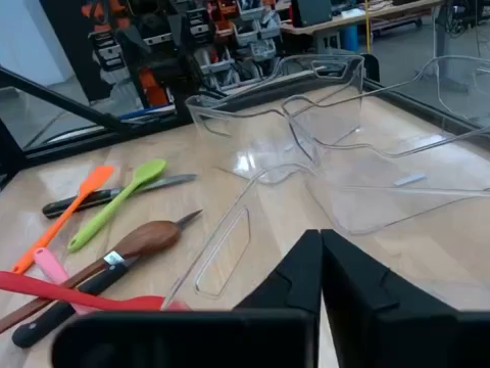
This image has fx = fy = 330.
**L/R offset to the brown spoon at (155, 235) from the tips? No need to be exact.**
left by 0.15 metres

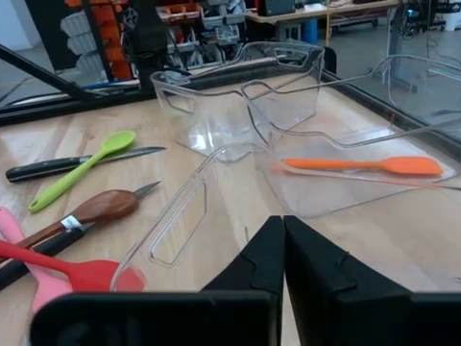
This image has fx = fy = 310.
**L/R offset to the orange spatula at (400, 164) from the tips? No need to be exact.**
right by 0.18 metres

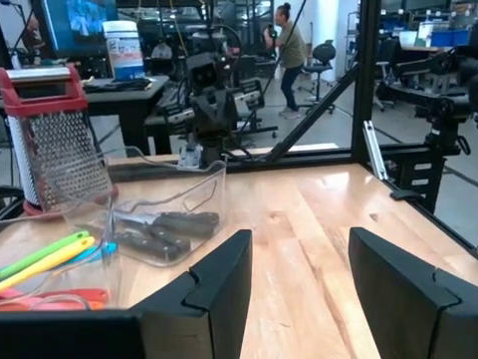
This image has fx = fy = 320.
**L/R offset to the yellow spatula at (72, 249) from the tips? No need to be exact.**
left by 0.23 metres

